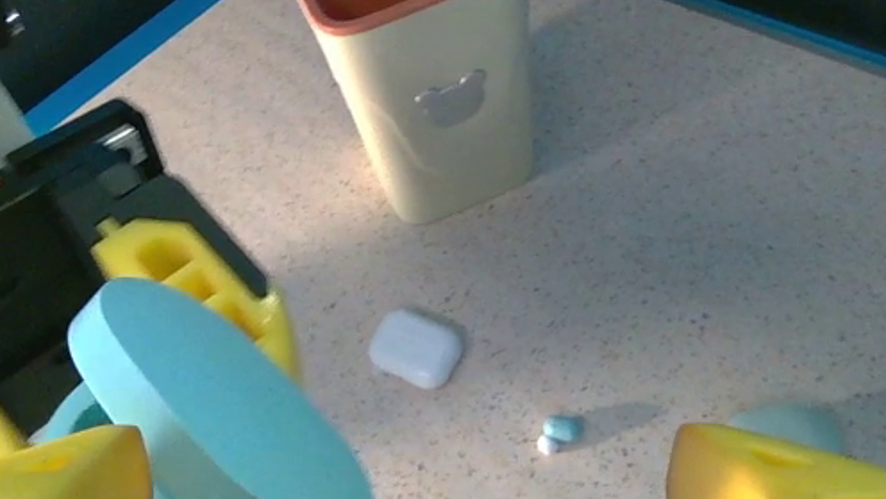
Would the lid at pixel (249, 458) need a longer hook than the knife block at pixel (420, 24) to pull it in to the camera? No.
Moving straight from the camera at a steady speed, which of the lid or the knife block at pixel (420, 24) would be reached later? The knife block.
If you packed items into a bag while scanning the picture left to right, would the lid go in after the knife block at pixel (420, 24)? No.
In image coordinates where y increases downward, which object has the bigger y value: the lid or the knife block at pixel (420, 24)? The lid.
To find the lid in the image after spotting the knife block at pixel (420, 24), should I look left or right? Left.
